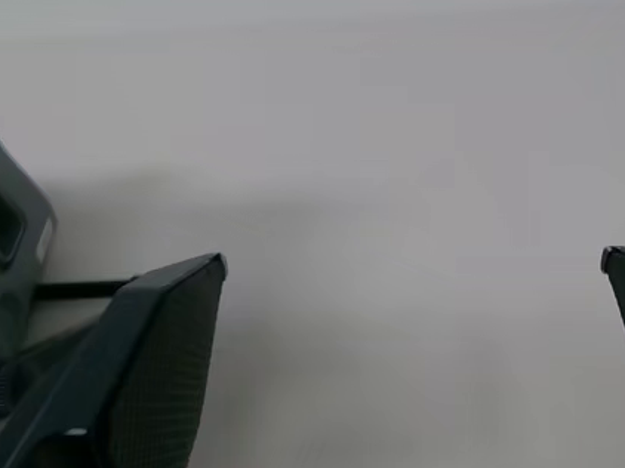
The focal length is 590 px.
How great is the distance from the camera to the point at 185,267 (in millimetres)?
92

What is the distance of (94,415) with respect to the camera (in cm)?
6.1

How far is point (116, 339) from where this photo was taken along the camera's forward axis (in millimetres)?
70

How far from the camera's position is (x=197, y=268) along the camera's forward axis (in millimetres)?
91

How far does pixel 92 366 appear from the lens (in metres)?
0.066

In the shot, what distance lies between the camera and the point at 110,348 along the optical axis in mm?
69

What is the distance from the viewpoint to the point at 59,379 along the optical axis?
0.216ft

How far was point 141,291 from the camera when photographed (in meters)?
0.078

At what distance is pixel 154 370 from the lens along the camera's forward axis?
0.238 ft
